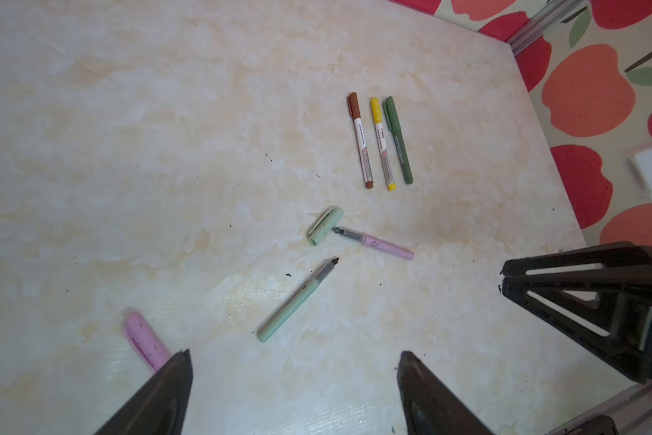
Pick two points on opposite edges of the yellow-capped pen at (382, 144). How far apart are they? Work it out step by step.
True size ≈ 14.2 cm
Edges: (373, 97), (391, 190)
Size in the image = √((391 - 373)² + (190 - 97)²) = 95 px
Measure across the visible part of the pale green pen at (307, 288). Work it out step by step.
True size ≈ 12.1 cm
Edges: (259, 339), (337, 257)
Size in the image = √((337 - 259)² + (339 - 257)²) = 113 px
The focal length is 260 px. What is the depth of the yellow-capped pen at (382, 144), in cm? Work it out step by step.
Depth = focal length × true size / size in the image = 260 × 14.2 / 95 = 38.9 cm
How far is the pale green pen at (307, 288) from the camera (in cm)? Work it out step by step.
Depth = focal length × true size / size in the image = 260 × 12.1 / 113 = 27.8 cm
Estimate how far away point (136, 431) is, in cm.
6.4
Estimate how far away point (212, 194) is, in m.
0.289
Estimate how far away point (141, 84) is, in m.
0.294
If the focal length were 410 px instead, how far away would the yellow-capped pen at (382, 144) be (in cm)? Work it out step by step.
Depth = focal length × true size / size in the image = 410 × 14.2 / 95 = 61.3 cm
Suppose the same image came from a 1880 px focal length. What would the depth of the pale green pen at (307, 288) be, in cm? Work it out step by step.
Depth = focal length × true size / size in the image = 1880 × 12.1 / 113 = 201.3 cm
